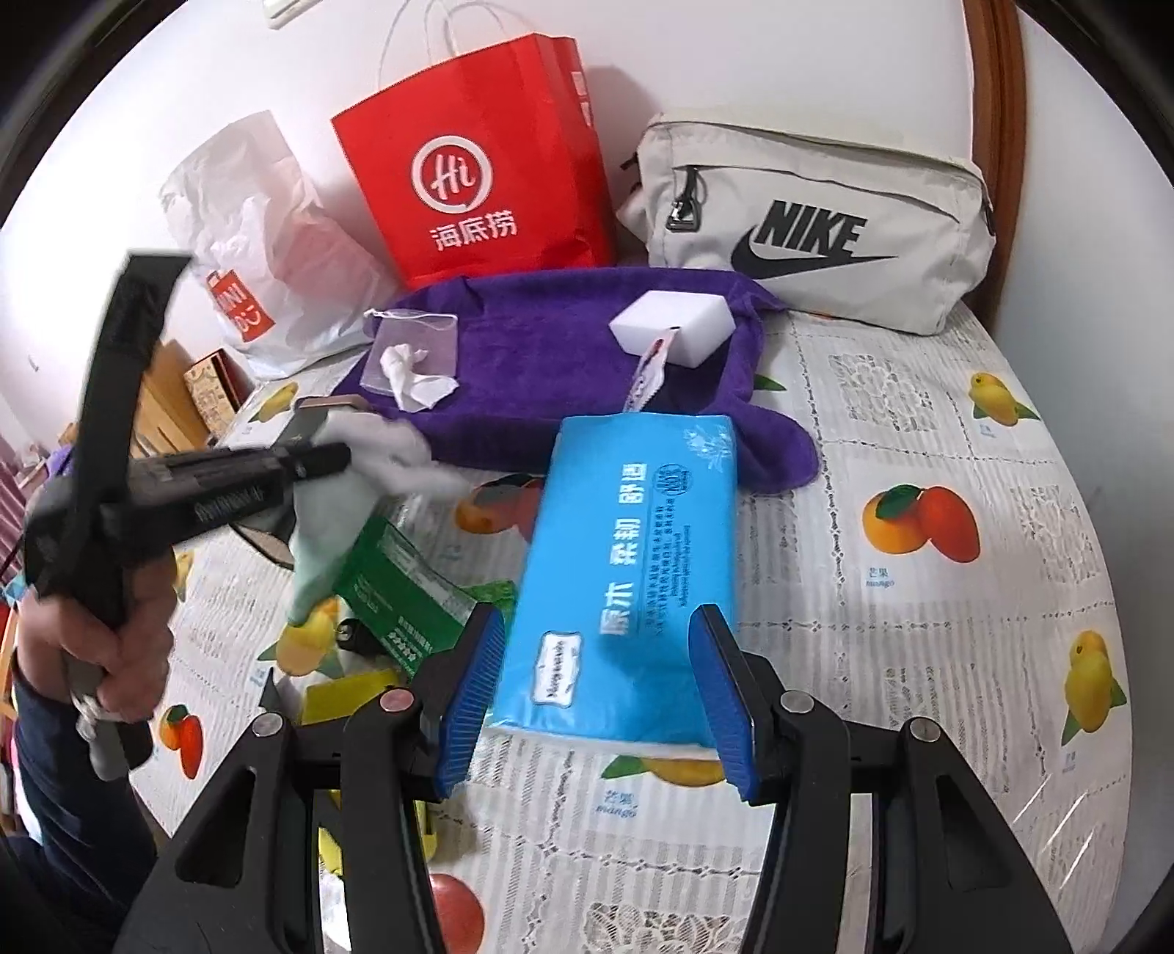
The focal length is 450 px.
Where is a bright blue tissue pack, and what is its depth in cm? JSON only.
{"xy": [633, 531], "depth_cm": 17.9}
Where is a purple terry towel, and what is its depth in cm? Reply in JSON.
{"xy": [540, 356], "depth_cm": 35.9}
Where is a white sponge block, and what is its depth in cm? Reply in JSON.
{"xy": [703, 319], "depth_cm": 27.3}
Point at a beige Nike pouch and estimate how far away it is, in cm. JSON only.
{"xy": [853, 223], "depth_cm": 27.1}
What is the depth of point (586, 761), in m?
0.18
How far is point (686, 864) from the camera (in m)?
0.14
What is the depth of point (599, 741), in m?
0.14
